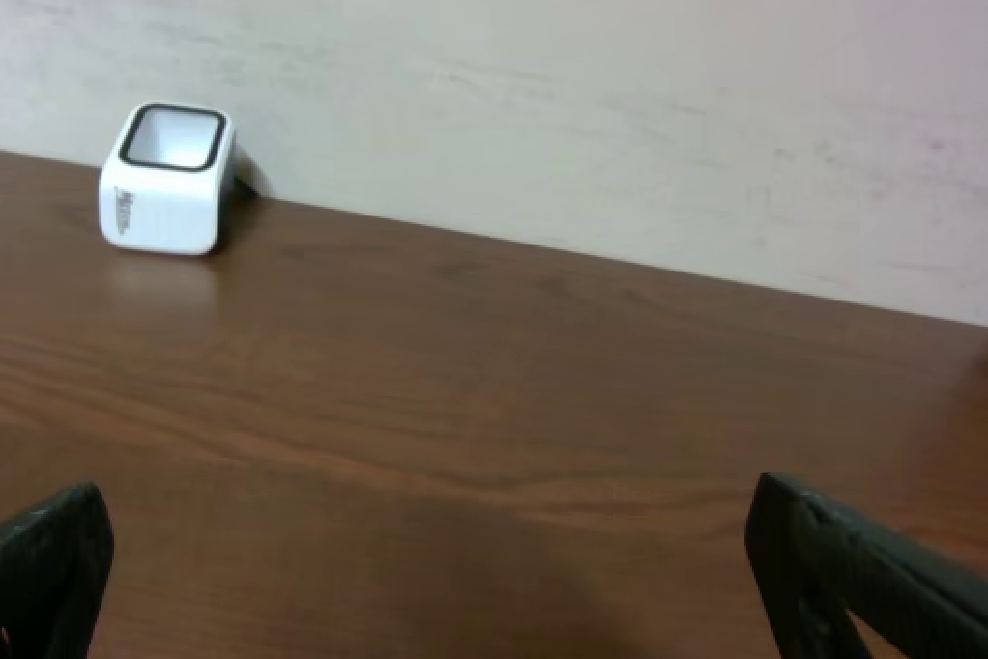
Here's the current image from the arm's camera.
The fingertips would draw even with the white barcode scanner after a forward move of 38.5 cm.
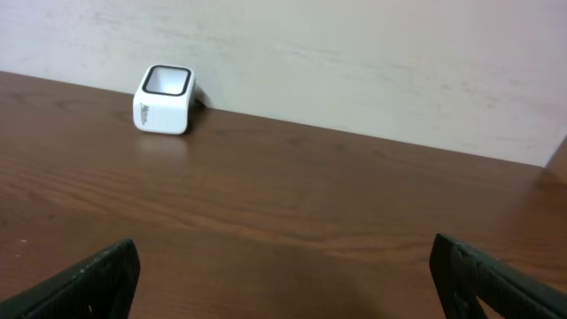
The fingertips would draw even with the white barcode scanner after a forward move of 38.4 cm.
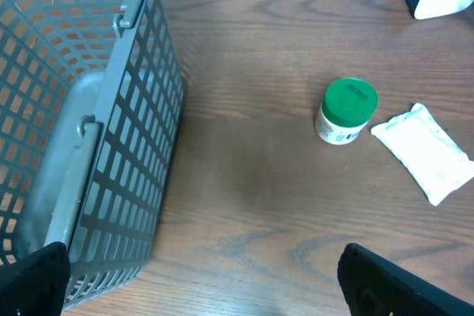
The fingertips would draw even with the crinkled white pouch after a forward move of 30.5 cm.
